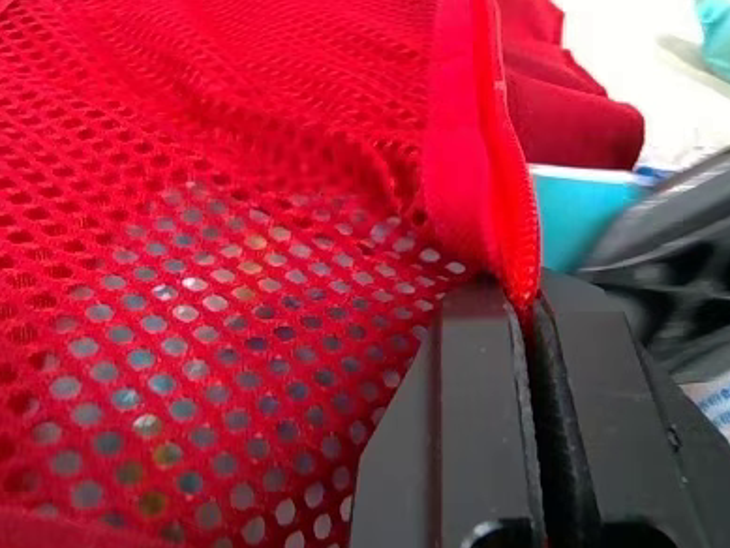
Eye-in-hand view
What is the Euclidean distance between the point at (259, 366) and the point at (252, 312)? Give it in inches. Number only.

0.4

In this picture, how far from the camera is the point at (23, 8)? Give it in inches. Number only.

6.3

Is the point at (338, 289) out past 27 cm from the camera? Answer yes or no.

No

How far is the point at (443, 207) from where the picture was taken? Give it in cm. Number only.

10.3

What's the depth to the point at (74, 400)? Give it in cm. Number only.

9.3

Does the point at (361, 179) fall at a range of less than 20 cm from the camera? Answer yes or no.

Yes

